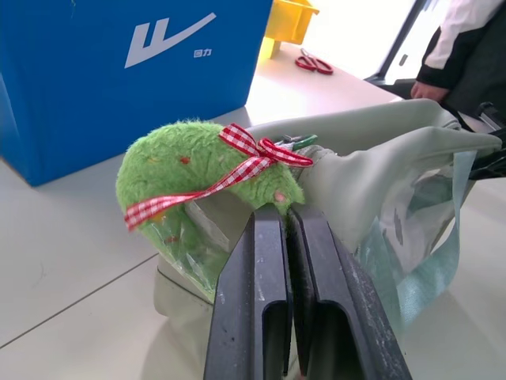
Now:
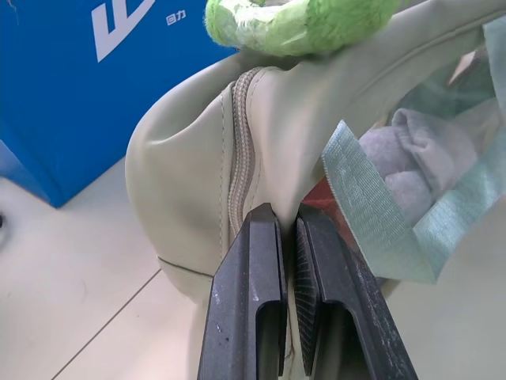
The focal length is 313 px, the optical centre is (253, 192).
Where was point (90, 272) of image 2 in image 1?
[54, 258]
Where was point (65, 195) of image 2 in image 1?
[46, 176]
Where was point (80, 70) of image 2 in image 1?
[107, 70]
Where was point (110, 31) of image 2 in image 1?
[144, 46]
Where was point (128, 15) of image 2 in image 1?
[164, 38]
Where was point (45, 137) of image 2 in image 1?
[52, 118]
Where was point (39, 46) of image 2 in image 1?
[81, 39]
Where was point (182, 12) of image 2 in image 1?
[208, 50]
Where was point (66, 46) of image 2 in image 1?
[103, 46]
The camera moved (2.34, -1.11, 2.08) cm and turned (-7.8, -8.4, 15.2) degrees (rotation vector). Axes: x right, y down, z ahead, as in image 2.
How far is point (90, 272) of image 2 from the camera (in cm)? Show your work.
Match in image 1: (54, 258)
Lens distortion: small
Corrected for the turn = (54, 258) rotated by (7.8, 8.4, -15.2) degrees = (133, 251)
Parallax in x = 133 - 90 = 43 px
Pixels from centre = 133 - 253 = -120 px
Depth = (focal length × move right - pixels from centre × move ahead) / parallax = (313 × 2.34 - (-120) × 2.08) / 43 = (732.42 - (-249.6)) / 43 = 982.02 / 43 = 22.8 cm
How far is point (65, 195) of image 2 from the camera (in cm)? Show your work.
Match in image 1: (46, 176)
Lens distortion: small
Corrected for the turn = (46, 176) rotated by (7.8, 8.4, -15.2) degrees = (103, 182)
Parallax in x = 103 - 65 = 38 px
Pixels from centre = 103 - 253 = -150 px
Depth = (focal length × move right - pixels from centre × move ahead) / parallax = (313 × 2.34 - (-150) × 2.08) / 38 = (732.42 - (-312)) / 38 = 1044.42 / 38 = 27.5 cm
